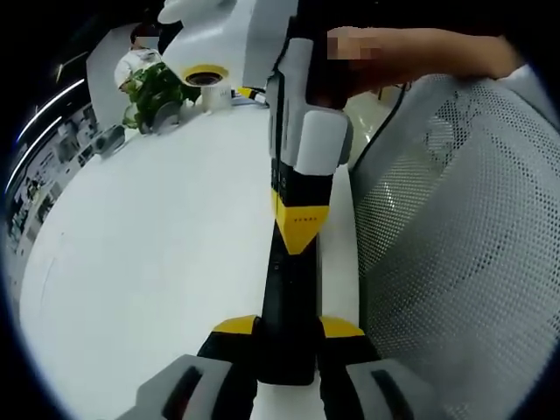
Operator: In this image, which is closer: pixel column 171, row 292 or pixel column 333, row 131?
Robot: pixel column 333, row 131
Operator: How much farther from the viewer is pixel column 360, row 187 than pixel column 419, row 276?
Robot: 10 cm
Operator: Looking at this photo, what's the depth of pixel column 318, row 256?
Robot: 16 cm
Operator: I want to know how far pixel column 371, row 290 is from the camera.
Robot: 14 cm
